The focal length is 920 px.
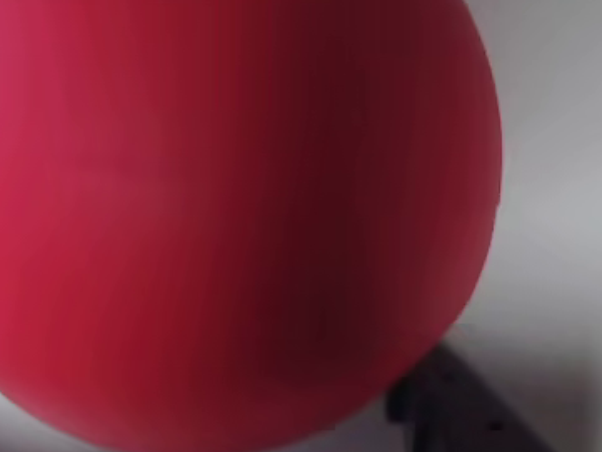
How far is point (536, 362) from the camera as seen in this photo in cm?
13.1

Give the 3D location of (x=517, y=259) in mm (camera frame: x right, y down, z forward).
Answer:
(31, 5, 130)

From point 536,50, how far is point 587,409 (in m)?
0.055

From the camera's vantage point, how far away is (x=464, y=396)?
0.380 ft

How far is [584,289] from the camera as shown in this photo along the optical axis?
13.0 centimetres

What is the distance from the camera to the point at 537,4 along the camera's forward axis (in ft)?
0.416

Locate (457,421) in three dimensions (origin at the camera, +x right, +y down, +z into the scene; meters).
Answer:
(0.019, 0.024, 0.110)

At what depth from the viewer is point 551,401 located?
0.131 metres

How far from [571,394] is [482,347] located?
16 mm

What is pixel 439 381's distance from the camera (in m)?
0.121

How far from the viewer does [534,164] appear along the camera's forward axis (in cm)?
12.9

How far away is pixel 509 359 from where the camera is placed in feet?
0.430
